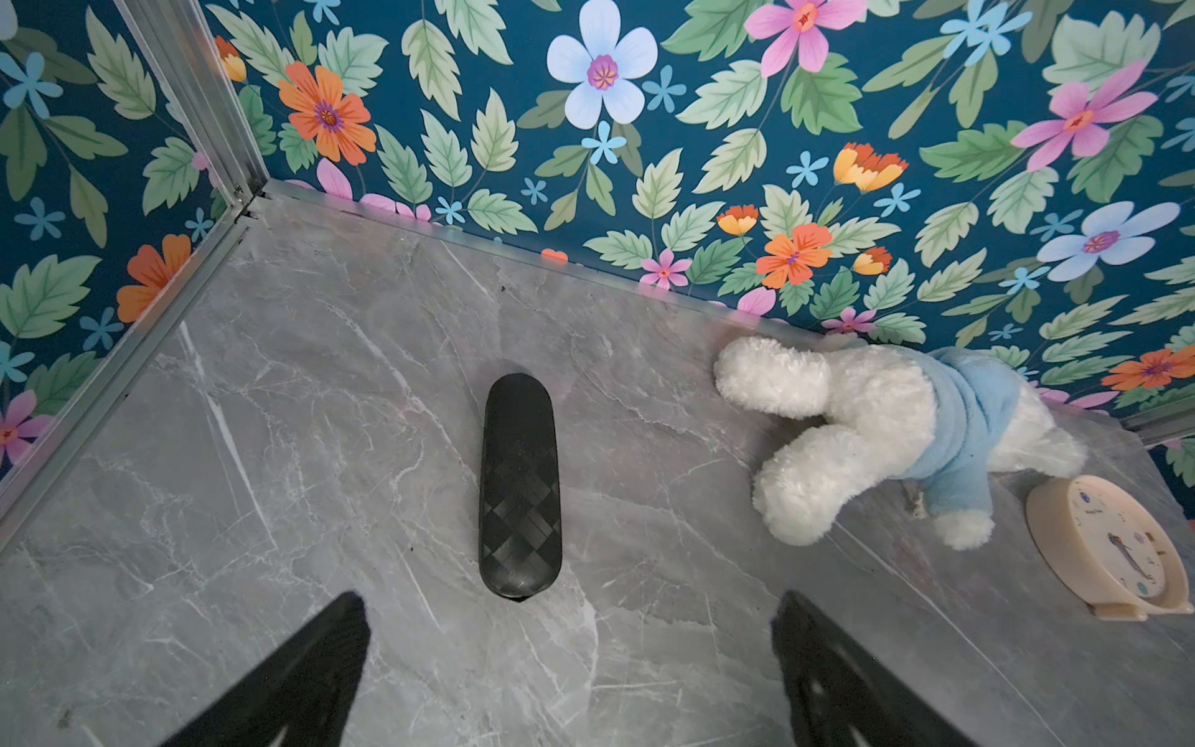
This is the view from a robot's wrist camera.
Prompt: Can you tell me which is farther away, the plush toy at x=940, y=416 or the black oblong case at x=520, y=546?
Response: The plush toy

Prompt: Please work out how wide the black oblong case at x=520, y=546 is. Give it in cm.
Response: 5.9 centimeters

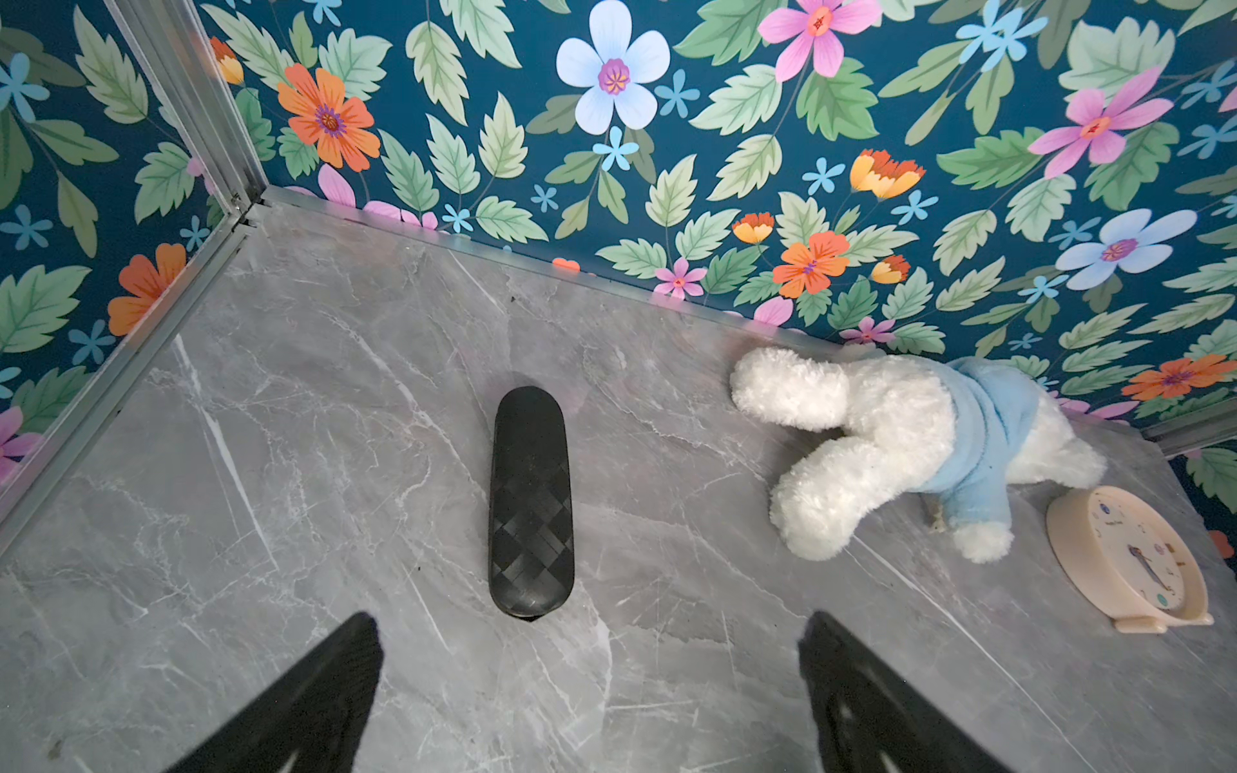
Prompt: Can you tell me which is farther away, the clock at x=1110, y=540 or the plush toy at x=955, y=430?
Response: The clock

